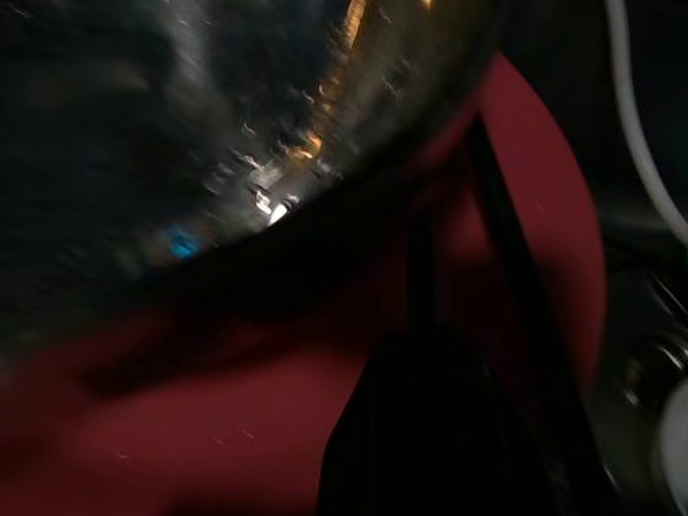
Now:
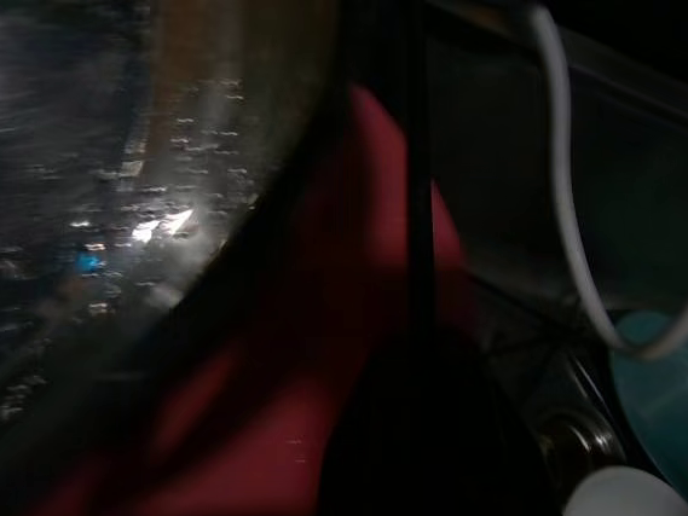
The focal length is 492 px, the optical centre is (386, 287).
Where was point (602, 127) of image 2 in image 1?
[662, 40]
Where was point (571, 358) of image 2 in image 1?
[651, 278]
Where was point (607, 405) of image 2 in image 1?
out of view
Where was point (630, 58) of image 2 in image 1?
out of view
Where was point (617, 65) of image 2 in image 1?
out of view
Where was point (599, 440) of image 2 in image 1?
out of view
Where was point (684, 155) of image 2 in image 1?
out of view
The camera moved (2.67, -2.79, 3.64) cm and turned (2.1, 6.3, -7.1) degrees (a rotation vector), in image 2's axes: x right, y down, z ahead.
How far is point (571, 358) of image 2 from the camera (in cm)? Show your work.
Match in image 1: (651, 278)
Lens distortion: small
With the camera's turn undone = (651, 278) rotated by (-2.1, -6.3, 7.1) degrees = (583, 324)
Shift in y = 324 − 358 = -34 px
Pixels from centre = 324 − 287 = 37 px
Depth = (focal length × move down − pixels from centre × move ahead) ÷ shift = (492 × (-2.79) − 37 × 3.64) ÷ (-34) = (-1372.68 − 134.68) ÷ (-34) = -1507.36 ÷ (-34) = 44.3 cm
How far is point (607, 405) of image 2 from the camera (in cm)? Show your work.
Match in image 1: out of view, so can't triangulate
Depth ≈ 42.5 cm
